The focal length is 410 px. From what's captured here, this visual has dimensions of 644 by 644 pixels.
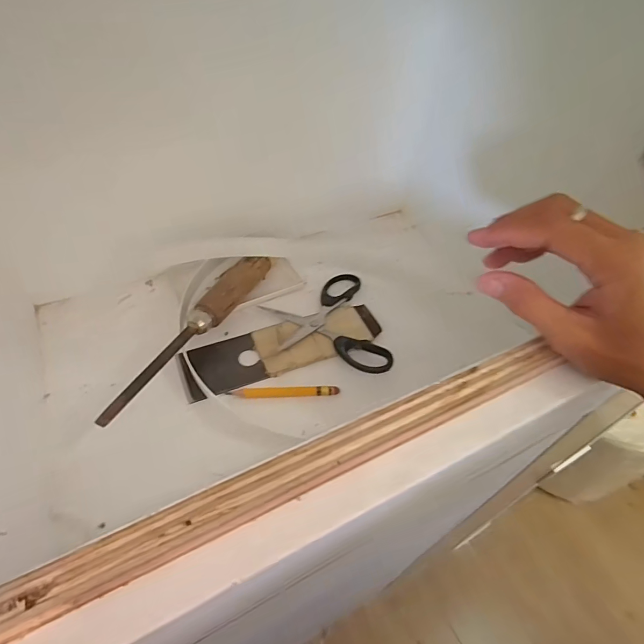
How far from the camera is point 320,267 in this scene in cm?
42.5

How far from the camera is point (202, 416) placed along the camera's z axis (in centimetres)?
31.2

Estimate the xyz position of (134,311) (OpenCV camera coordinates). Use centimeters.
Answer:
(-17.5, -1.0, 37.9)

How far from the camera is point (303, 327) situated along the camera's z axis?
0.37 metres

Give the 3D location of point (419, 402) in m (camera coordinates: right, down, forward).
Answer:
(0.054, 0.045, 0.226)

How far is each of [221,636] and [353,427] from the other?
134.7 cm

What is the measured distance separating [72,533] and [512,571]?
1.49 metres

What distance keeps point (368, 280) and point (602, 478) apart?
133.8 centimetres

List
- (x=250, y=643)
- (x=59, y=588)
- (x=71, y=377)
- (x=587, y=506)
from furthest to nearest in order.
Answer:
1. (x=587, y=506)
2. (x=250, y=643)
3. (x=71, y=377)
4. (x=59, y=588)

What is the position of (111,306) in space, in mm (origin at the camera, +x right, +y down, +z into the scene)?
(-200, -15, 387)

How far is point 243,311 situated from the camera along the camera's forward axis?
38.6cm

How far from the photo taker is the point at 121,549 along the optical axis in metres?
0.17

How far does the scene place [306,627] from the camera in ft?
4.04

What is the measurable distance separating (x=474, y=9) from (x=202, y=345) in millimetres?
426

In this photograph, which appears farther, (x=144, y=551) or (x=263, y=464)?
(x=263, y=464)

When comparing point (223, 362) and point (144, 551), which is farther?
point (223, 362)

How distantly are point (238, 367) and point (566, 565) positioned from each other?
1625 millimetres

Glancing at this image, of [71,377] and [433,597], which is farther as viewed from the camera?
[433,597]

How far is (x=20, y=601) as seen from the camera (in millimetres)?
156

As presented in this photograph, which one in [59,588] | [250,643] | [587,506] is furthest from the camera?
[587,506]

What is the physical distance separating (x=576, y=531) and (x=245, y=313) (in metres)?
1.56

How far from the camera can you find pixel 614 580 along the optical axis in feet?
4.37

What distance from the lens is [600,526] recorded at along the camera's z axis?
52.71 inches
